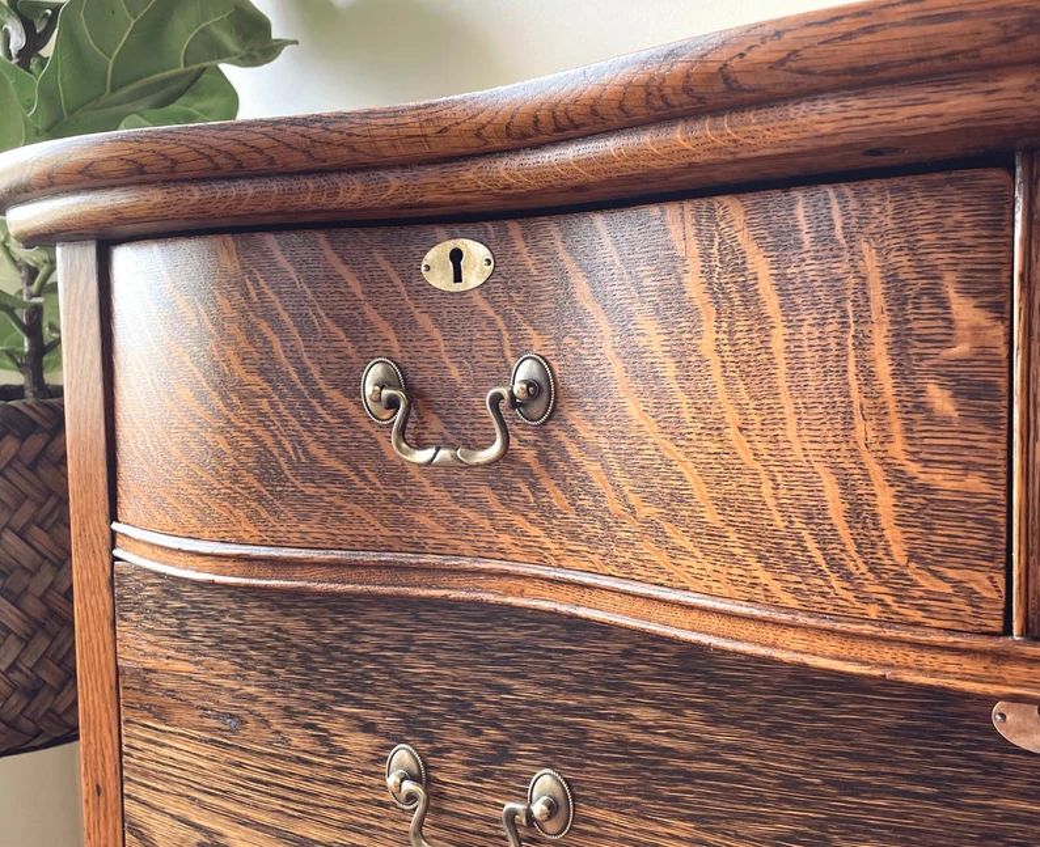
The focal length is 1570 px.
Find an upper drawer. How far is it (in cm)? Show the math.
Pixel: (662, 380)
Endpoints: (118, 386), (1002, 399)
Span in the image = sqrt((1002 - 118)^2 + (399 - 386)^2) = 884 px
Actual span: about 42.8 cm
Depth = focal length * actual span / span in the image = 1570 * 42.8 / 884 = 76.0 cm
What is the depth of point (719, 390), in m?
0.733
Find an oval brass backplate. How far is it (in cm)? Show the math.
Pixel: (457, 265)
Endpoints: (422, 269), (494, 261)
Span in the image = sqrt((494 - 422)^2 + (269 - 261)^2) = 72 px
Actual span: about 3.8 cm
Depth = focal length * actual span / span in the image = 1570 * 3.8 / 72 = 82.9 cm
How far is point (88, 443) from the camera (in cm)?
98.3
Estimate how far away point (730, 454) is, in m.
0.732
